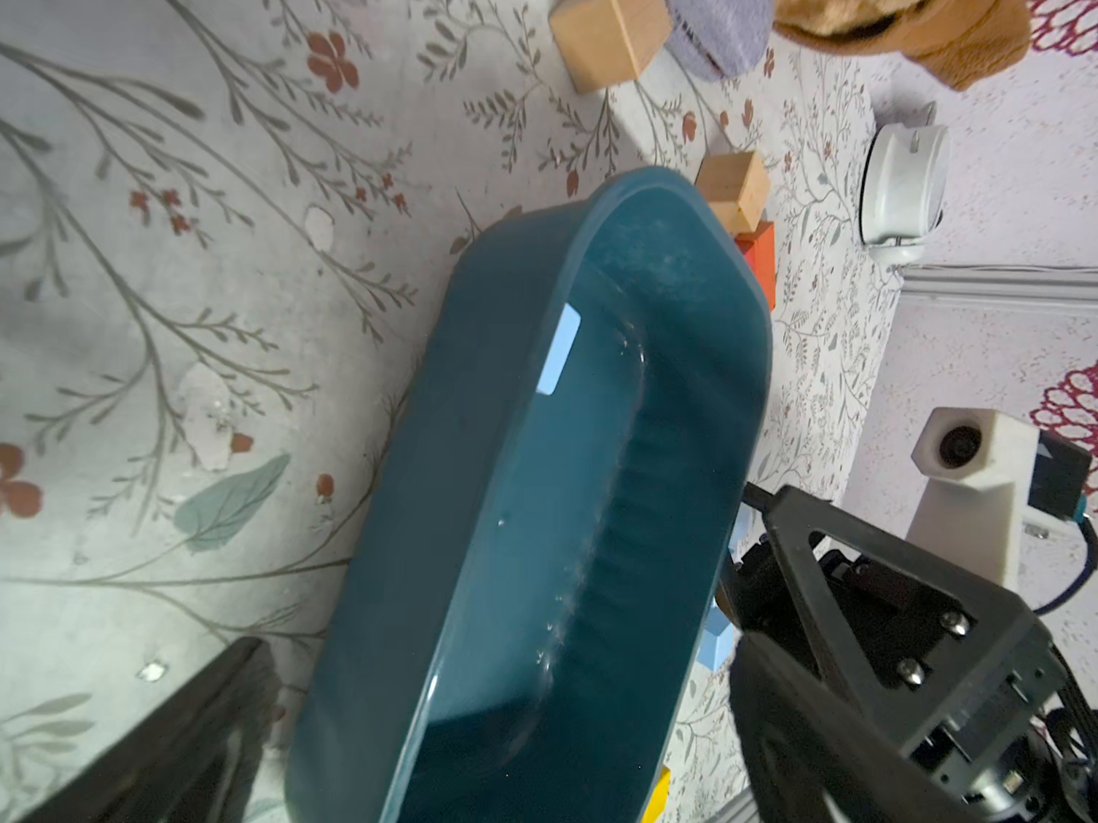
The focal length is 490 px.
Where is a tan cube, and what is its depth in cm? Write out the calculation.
Location: (613, 25)
Edge pixels: (555, 37), (665, 6)
Size in the image = sqrt((665 - 555)^2 + (37 - 6)^2) = 114 px
Physical size ≈ 4.4 cm
Depth = focal length * physical size / size in the image = 490 * 4.4 / 114 = 18.9 cm
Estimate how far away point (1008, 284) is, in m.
0.686
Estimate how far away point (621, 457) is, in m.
0.250
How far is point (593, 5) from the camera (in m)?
0.172
